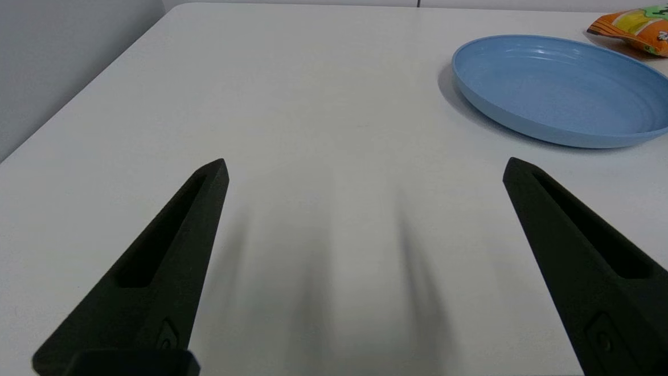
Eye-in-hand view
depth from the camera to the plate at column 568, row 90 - 14 inches
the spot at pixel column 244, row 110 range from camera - 13 inches
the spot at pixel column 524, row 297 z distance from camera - 8 inches
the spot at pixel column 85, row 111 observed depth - 13 inches
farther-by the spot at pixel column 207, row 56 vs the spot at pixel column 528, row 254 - 8 inches
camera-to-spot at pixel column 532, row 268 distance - 8 inches
